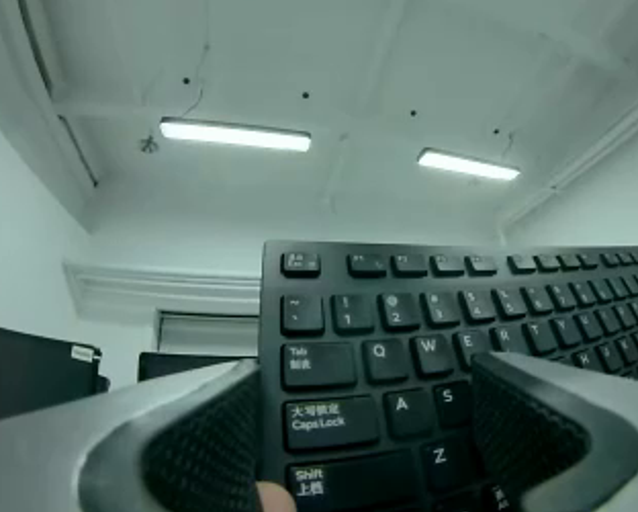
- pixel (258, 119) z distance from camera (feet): 9
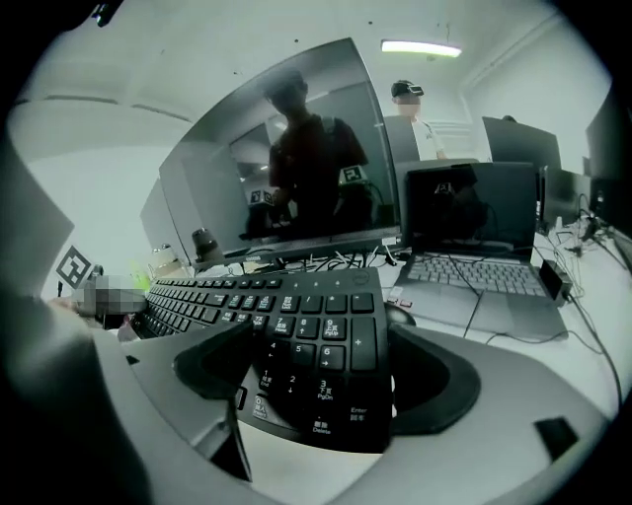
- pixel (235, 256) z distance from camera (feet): 1
